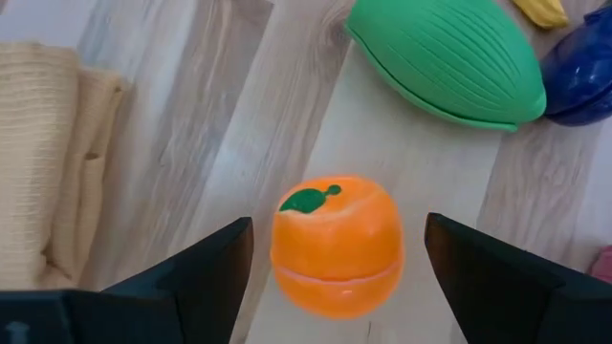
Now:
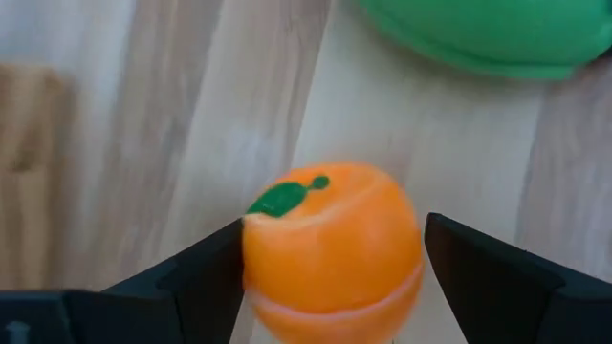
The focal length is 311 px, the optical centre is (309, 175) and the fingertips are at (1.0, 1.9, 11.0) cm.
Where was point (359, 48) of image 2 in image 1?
[364, 90]
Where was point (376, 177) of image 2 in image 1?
[375, 188]
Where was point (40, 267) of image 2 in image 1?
[91, 237]
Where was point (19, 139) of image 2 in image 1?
[93, 133]
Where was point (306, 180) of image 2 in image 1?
[323, 187]
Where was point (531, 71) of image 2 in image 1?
[487, 123]
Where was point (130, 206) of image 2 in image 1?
[168, 194]
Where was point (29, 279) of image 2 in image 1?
[84, 245]
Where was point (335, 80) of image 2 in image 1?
[344, 113]
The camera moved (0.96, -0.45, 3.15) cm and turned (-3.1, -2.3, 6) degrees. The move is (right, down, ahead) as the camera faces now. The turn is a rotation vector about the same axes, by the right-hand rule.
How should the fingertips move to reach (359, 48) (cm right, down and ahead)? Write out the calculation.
Match in image 1: (364, 90)
Lens distortion: small
Corrected for the turn = (364, 90) rotated by (3.1, 2.3, -6) degrees = (368, 65)
Shift in y = 65 - 48 = 17 px
Pixels from centre = 65 - 175 = -110 px
Depth = (focal length · move down - pixels from centre · move ahead) / shift = (311 · (-0.45) - (-110) · 3.15) / 17 = (-139.95 - (-346.5)) / 17 = 206.55 / 17 = 12.2 cm
Right of the camera = (x - centre x) · depth / focal length = (359 - 309) · 12.2 / 311 = 2.0 cm
Down from the camera = (y - centre y) · depth / focal length = (48 - 175) · 12.2 / 311 = -5.0 cm
From the fingertips = (right, down, depth) - fingertips = (2.0, -5.0, 12.2) - (1.0, 1.9, 11.0) = (1.0, -6.9, 1.2) cm
Is that point where the fingertips would close? no
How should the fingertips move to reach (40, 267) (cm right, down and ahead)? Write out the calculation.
Match in image 1: (91, 237)
Lens distortion: small
Corrected for the turn = (91, 237) rotated by (3.1, 2.3, -6) degrees = (118, 239)
Shift in x = 118 - 40 = 78 px
Pixels from centre = 118 - 309 = -191 px
Depth = (focal length · move right - pixels from centre · move ahead) / shift = (311 · 0.96 - (-191) · 3.15) / 78 = (298.56 - (-601.65)) / 78 = 900.21 / 78 = 11.5 cm
Right of the camera ≈ -10.1 cm
Down from the camera ≈ 3.5 cm
From the fingertips = (right, down, depth) - fingertips = (-10.1, 3.5, 11.5) - (1.0, 1.9, 11.0) = (-11.1, 1.6, 0.5) cm
Is that point where the fingertips would close? no
